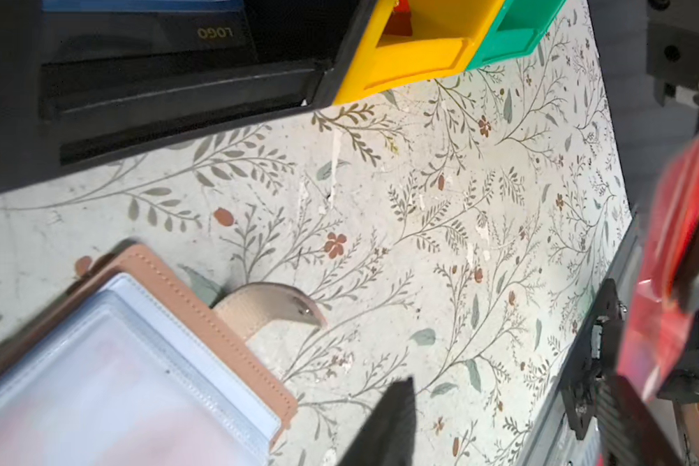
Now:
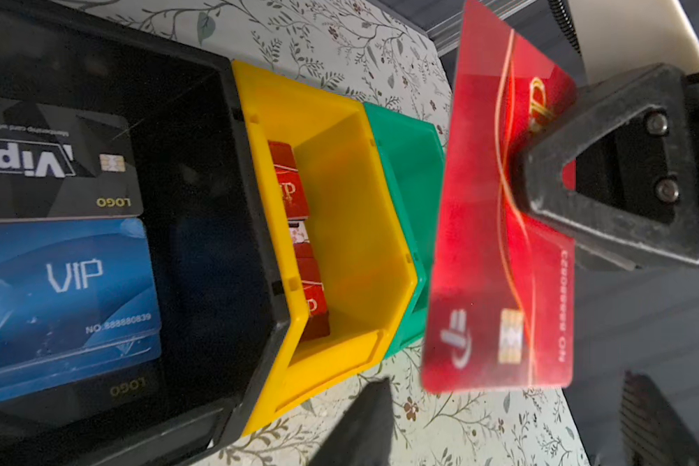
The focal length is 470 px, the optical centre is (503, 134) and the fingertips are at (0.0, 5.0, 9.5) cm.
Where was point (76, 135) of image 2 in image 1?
out of view
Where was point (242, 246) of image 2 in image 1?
out of view
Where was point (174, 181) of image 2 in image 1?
out of view
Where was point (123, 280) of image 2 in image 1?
out of view
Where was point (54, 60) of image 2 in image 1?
out of view
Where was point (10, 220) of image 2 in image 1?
out of view
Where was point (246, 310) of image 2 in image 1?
out of view
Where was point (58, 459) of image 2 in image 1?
[153, 74]
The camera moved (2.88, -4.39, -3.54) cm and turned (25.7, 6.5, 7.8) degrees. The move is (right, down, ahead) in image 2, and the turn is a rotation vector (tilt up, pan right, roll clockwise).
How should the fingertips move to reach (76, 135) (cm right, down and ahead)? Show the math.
In image 1: out of view, so can't triangulate
Depth ≈ 22.8 cm
Right of the camera = (x − centre x) × depth / focal length = (76 − 503) × 22.8 / 470 = -20.7 cm
Down from the camera = (y − centre y) × depth / focal length = (135 − 134) × 22.8 / 470 = 0.0 cm
From the fingertips = (right, down, depth) − fingertips = (-20.7, 0.0, 22.8) − (0.0, 5.0, 9.5) = (-20.7, -5.0, 13.3) cm
Between the fingers? no
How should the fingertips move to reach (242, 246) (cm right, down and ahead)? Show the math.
In image 1: out of view, so can't triangulate
Depth ≈ 23.1 cm
Right of the camera ≈ -12.8 cm
Down from the camera ≈ 5.1 cm
From the fingertips = (right, down, depth) − fingertips = (-12.8, 5.1, 23.1) − (0.0, 5.0, 9.5) = (-12.8, 0.1, 13.6) cm
Between the fingers? no
